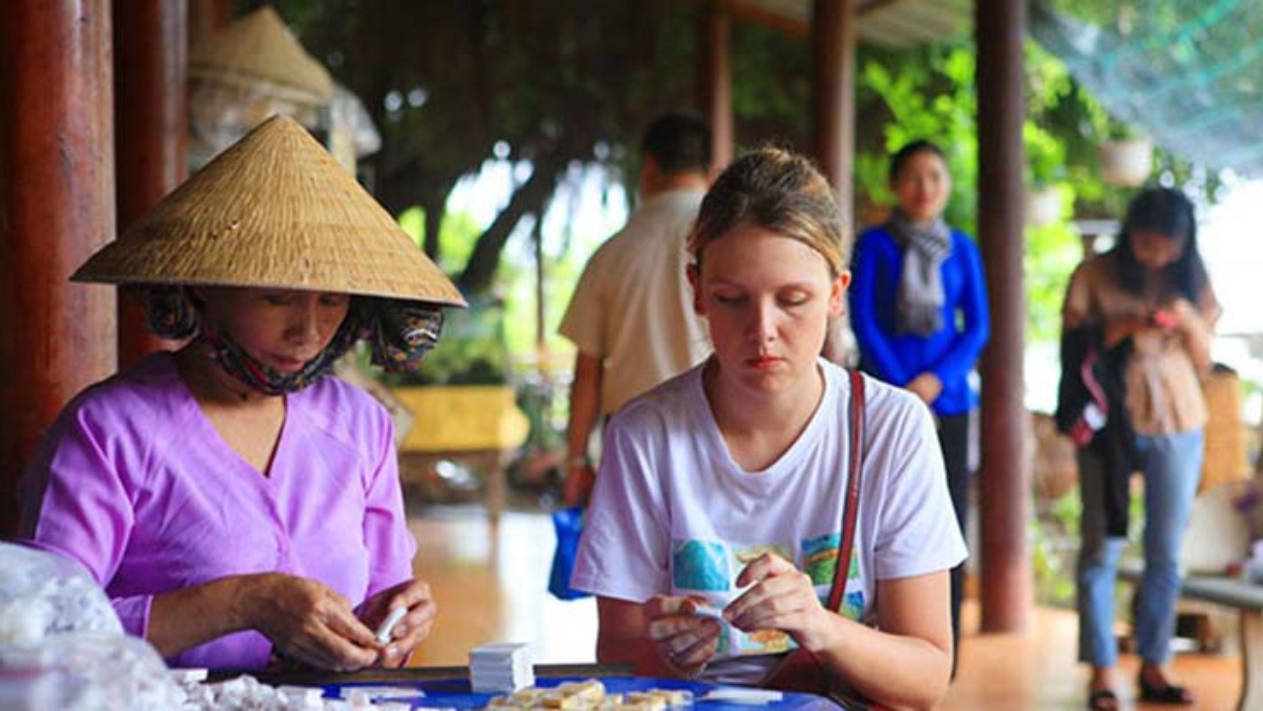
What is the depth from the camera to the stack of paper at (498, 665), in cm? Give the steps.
Opposite edges: (468, 668), (534, 668)
Real size across the view ≈ 7.9 cm
Size in the image = 534 - 468 = 66 px
Focal length ≈ 1730 px
Distance = focal length × real size / size in the image = 1730 × 7.9 / 66 = 207.1 cm
